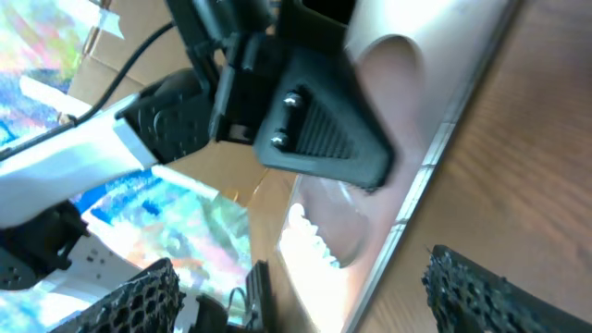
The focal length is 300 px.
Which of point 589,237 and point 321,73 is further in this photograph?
point 589,237

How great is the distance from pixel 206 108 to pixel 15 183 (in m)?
0.19

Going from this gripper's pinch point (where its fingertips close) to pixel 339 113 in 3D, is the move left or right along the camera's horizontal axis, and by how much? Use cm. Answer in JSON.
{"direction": "right", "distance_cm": 1.8}

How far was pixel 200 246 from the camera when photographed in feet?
3.53

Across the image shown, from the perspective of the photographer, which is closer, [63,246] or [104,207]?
[63,246]

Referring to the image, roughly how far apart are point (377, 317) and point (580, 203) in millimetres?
232

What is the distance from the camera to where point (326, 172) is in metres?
0.12

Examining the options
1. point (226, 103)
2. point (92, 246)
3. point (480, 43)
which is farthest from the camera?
point (480, 43)

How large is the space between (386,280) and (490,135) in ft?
0.69

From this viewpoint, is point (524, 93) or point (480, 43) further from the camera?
point (480, 43)

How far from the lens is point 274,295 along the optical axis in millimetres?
588

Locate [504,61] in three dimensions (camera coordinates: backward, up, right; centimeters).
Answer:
(-37.2, 13.0, 26.4)

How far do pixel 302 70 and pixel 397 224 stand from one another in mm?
323

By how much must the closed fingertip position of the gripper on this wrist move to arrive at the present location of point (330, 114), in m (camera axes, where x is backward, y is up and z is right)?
(-0.024, 0.055, 0.015)

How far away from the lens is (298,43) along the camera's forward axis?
0.465 feet

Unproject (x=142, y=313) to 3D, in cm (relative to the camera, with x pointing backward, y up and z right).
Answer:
(-7.8, -3.9, -3.9)

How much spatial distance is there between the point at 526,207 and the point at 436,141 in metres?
0.15

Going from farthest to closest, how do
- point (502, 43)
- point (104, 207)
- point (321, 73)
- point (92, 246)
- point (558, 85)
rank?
point (104, 207), point (502, 43), point (92, 246), point (558, 85), point (321, 73)

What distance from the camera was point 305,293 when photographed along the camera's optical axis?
504mm

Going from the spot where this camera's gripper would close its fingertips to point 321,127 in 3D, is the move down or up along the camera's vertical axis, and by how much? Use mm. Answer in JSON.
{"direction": "up", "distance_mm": 50}

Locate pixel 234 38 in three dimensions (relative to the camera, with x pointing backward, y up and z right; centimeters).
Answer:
(-14.5, 6.1, -2.8)

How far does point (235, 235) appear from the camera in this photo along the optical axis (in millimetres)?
1078

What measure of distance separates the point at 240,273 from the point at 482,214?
0.99 m

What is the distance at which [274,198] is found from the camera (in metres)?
0.83

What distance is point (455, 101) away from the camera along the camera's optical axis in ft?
1.34

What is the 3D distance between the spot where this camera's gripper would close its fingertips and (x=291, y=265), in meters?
0.52

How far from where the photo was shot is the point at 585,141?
10.17 inches
